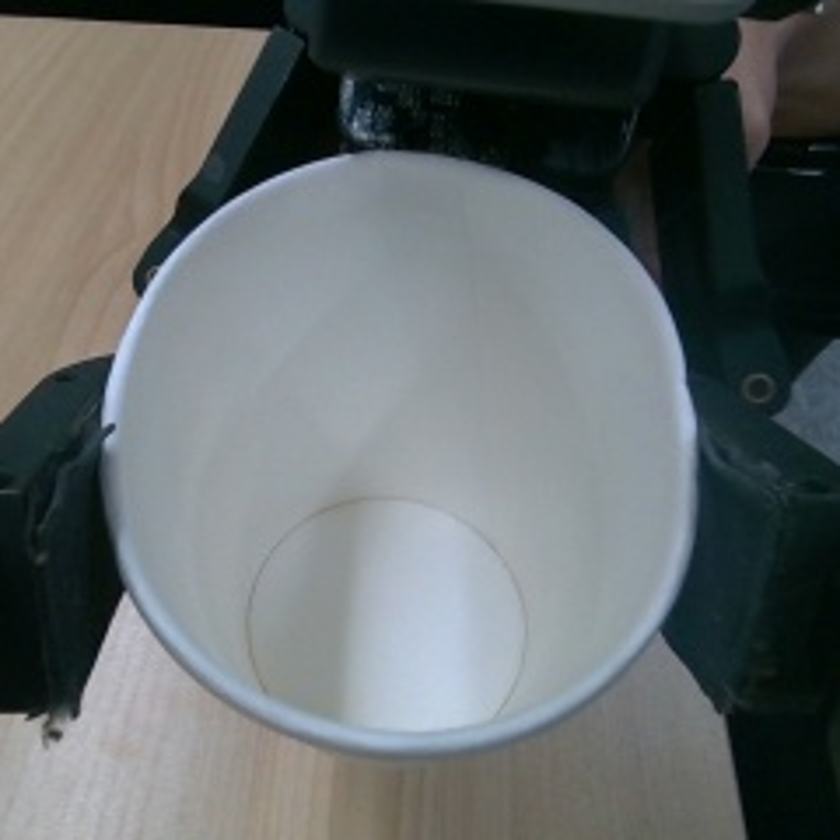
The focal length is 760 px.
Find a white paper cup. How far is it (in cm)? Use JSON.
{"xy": [400, 446], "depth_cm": 14.8}
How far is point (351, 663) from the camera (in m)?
0.135
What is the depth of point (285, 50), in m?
0.134
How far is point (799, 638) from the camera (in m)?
0.076
